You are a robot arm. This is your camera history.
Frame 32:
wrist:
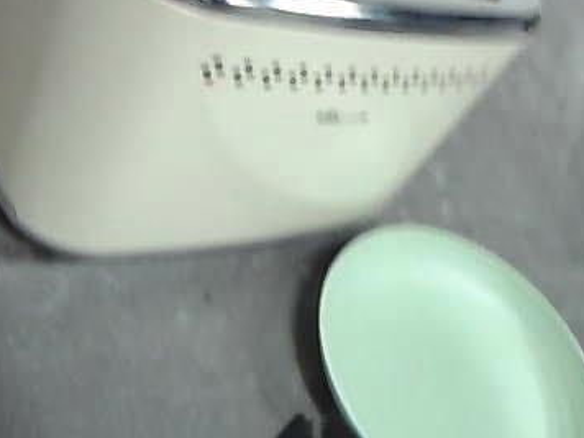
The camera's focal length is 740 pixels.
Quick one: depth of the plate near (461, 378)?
around 456 mm
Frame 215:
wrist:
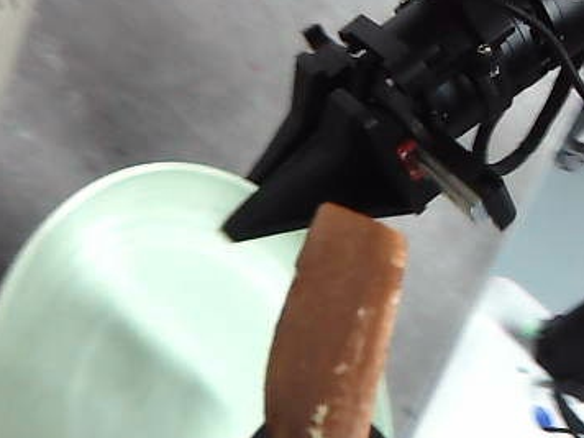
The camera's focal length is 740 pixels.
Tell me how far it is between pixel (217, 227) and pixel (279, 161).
around 45 mm
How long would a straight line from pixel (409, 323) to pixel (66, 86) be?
around 281 mm
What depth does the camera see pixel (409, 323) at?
around 523 mm
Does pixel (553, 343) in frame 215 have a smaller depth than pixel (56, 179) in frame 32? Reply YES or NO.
NO
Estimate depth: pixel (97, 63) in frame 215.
around 519 mm
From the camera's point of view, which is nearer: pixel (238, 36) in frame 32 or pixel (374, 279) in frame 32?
pixel (238, 36) in frame 32
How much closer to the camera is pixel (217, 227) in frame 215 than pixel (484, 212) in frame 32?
268 mm
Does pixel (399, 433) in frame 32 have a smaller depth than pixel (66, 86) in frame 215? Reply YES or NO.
YES
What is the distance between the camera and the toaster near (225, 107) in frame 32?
around 310 mm
